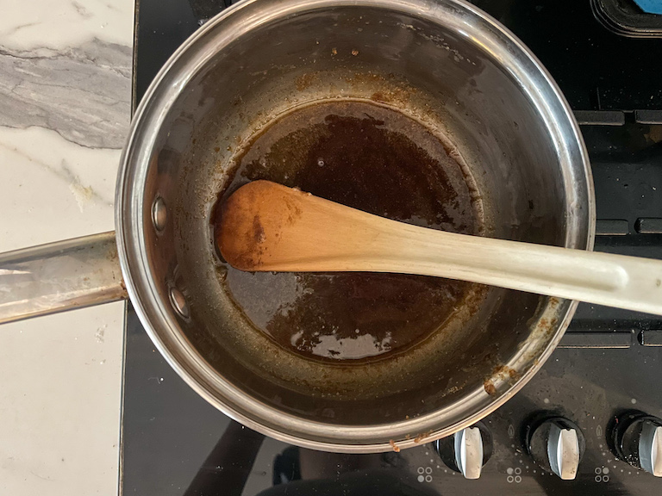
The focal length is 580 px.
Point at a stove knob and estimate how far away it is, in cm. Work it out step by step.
Position in the image: (556, 446)
Endpoints: (540, 423), (576, 475)
Span in pixels = sqrt((576 - 540)^2 + (475 - 423)^2) = 63 px
True span: about 4.3 cm
Distance = focal length * true span / span in pixels = 580 * 4.3 / 63 = 39.6 cm
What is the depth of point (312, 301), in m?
0.476
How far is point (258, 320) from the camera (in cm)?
47.6
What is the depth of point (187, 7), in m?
0.434
